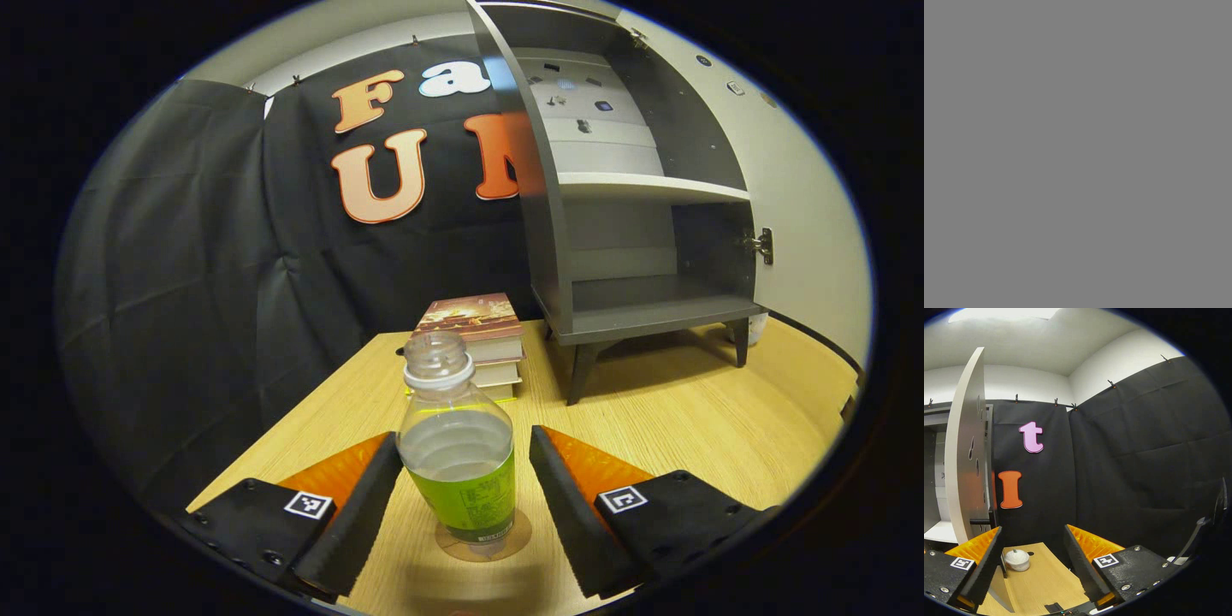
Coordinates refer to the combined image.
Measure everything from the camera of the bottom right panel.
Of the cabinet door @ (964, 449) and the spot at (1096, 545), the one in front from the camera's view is the spot at (1096, 545).
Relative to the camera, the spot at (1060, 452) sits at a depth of one thousand eighty-eight millimetres.
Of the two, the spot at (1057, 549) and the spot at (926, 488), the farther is the spot at (1057, 549).
